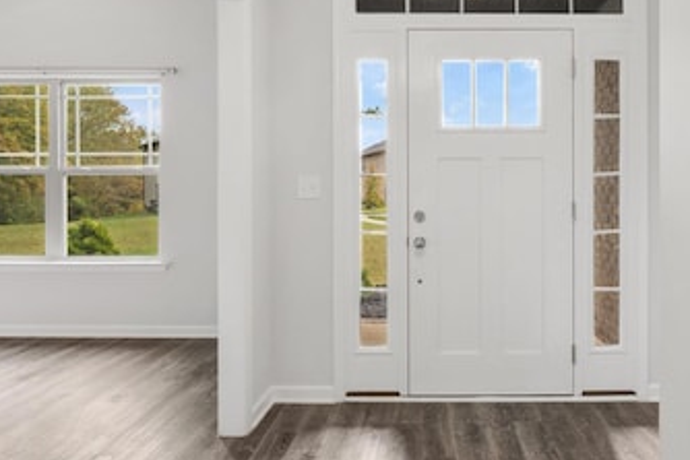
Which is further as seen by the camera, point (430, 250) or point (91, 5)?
point (91, 5)

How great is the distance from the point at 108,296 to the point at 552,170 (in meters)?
3.75

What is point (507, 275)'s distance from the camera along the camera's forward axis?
366cm

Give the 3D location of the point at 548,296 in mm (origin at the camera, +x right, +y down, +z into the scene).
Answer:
(1130, 364, 3638)

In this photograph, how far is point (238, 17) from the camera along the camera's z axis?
3283 millimetres

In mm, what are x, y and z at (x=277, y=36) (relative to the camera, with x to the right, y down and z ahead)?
(-354, -1066, 3707)

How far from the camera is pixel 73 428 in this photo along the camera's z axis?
364 centimetres

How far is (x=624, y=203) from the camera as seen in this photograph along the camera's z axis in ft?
11.7

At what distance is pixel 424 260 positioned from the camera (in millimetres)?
3707

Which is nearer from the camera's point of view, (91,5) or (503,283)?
(503,283)

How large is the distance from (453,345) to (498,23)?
5.89 ft

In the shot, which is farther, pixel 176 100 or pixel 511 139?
pixel 176 100

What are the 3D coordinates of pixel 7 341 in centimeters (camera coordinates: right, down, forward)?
(-254, 83, 567)

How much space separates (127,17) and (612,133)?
12.8 feet

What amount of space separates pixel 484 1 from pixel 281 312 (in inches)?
80.5

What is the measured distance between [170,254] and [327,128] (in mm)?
2430

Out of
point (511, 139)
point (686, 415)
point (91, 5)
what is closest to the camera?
point (686, 415)

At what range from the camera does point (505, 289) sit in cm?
367

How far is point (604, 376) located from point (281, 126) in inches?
88.5

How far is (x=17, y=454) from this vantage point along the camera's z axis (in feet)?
10.8

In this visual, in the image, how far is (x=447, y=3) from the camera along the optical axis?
142 inches

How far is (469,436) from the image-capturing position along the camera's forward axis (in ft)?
10.5

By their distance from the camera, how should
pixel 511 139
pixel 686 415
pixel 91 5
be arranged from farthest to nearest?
1. pixel 91 5
2. pixel 511 139
3. pixel 686 415
